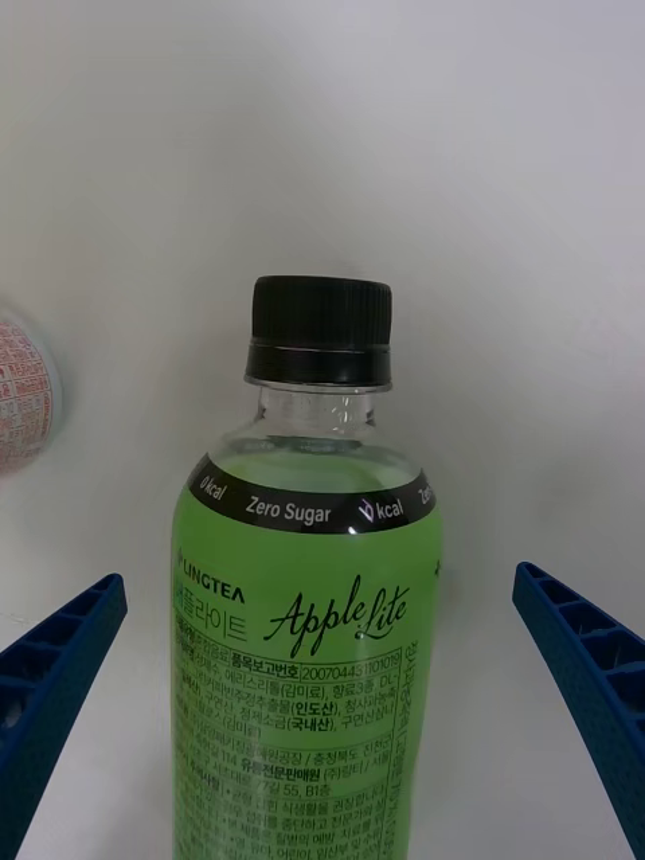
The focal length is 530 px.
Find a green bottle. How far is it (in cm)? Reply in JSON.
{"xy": [305, 574], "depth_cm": 9.5}
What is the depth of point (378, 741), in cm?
10.7
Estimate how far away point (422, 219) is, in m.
0.139
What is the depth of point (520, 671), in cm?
16.4
